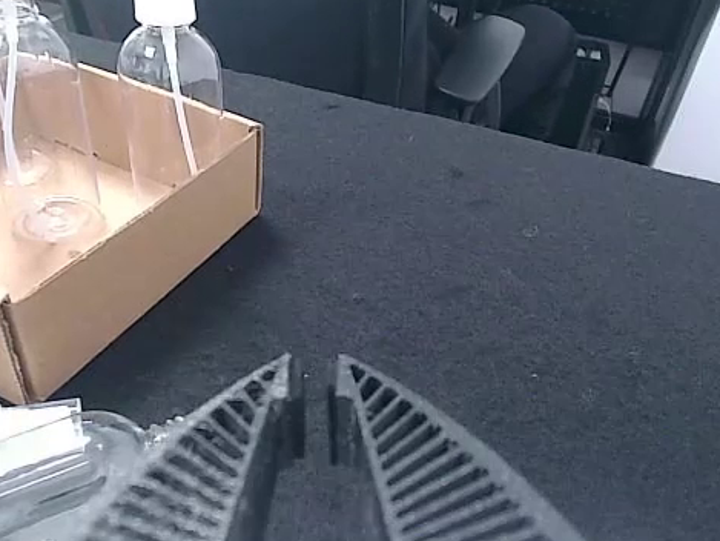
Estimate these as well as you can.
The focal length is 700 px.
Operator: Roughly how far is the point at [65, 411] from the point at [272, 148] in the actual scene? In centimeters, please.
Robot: Approx. 19.2 cm
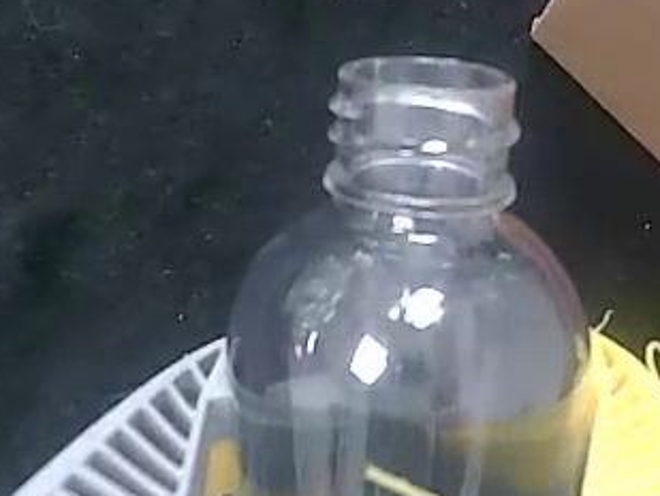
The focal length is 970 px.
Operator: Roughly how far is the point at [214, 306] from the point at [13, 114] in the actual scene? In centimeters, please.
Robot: Approx. 5.6 cm
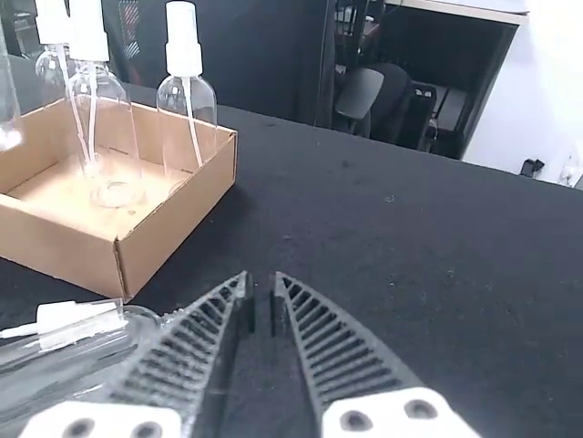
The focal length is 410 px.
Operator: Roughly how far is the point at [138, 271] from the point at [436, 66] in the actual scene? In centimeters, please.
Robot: Approx. 147.6 cm
